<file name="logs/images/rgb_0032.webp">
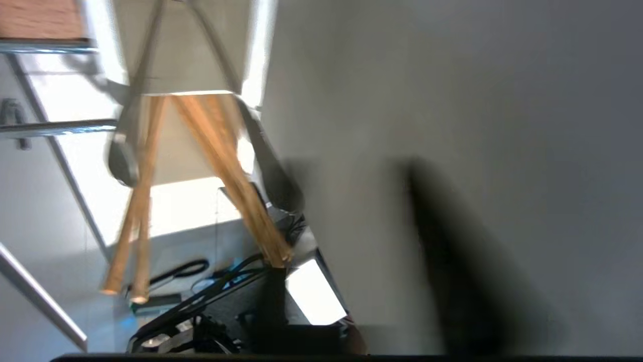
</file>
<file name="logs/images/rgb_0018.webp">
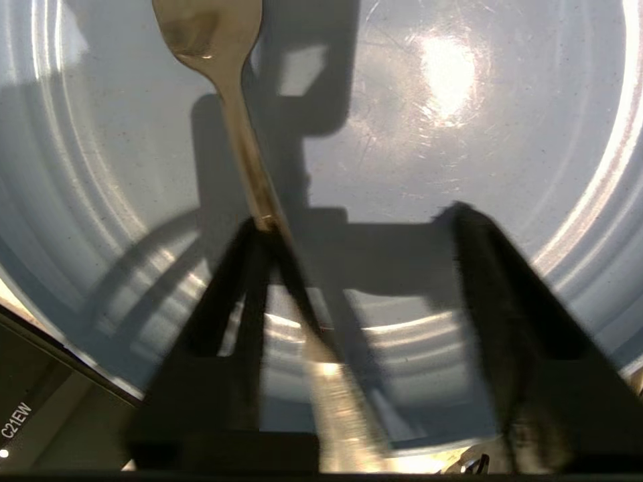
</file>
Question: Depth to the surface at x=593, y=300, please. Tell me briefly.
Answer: It's about 5.0 in away.

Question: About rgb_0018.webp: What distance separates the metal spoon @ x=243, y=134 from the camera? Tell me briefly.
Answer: 4.4 in.

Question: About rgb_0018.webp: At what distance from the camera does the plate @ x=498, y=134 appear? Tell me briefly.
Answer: I'd estimate 4.6 in.

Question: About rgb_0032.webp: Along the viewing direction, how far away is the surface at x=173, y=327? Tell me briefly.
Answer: The surface at x=173, y=327 sits about 16.6 in away.

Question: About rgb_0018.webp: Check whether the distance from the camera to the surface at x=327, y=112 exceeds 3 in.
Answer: yes

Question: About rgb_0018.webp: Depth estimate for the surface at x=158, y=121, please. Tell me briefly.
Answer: Roughly 4.7 in.

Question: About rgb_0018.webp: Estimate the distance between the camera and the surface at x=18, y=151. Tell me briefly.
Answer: Its depth is about 4.6 in.

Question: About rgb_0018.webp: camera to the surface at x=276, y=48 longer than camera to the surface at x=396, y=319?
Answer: no

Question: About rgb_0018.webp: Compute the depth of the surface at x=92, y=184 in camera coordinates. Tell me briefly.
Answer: Somewhere near 4.9 in.

